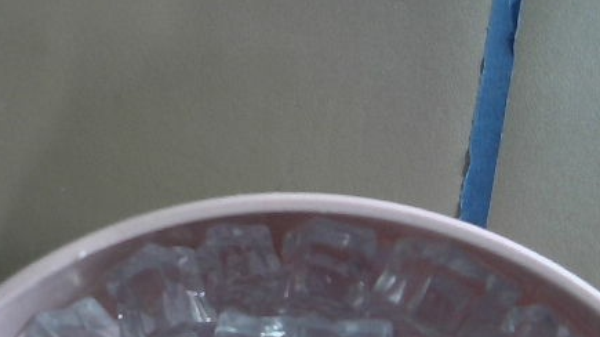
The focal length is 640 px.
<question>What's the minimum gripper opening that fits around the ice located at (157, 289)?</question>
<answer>Probably around 2.4 cm.</answer>
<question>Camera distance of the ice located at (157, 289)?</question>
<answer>Roughly 17.8 cm from the viewpoint.</answer>
